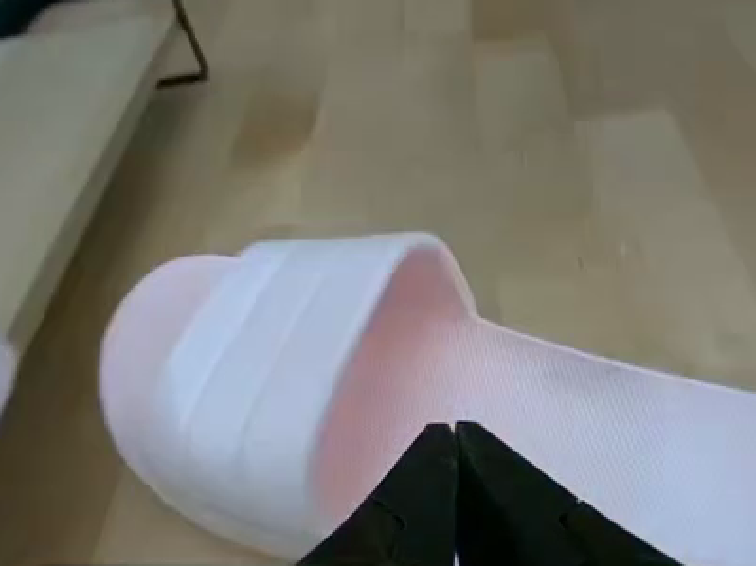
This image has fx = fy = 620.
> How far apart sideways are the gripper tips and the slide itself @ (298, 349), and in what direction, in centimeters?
I'd say 3.7 cm to the left.
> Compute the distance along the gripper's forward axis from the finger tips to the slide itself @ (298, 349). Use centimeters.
The slide itself @ (298, 349): 6.1 cm.
